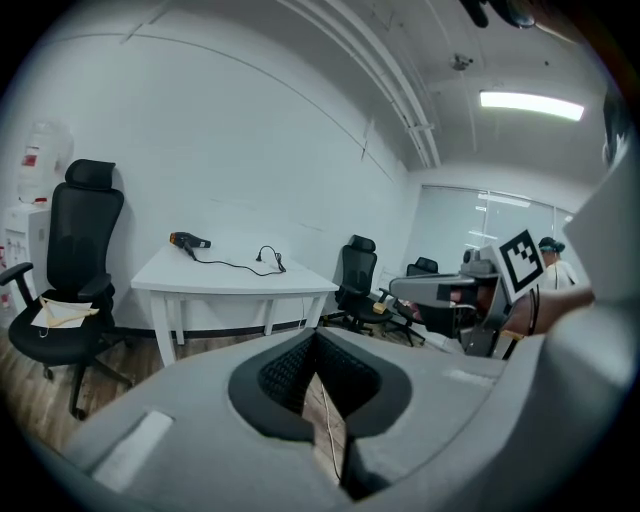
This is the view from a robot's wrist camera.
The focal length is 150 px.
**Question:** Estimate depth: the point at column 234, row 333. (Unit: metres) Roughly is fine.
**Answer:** approx. 1.11 m

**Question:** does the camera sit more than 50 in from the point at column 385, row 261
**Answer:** yes

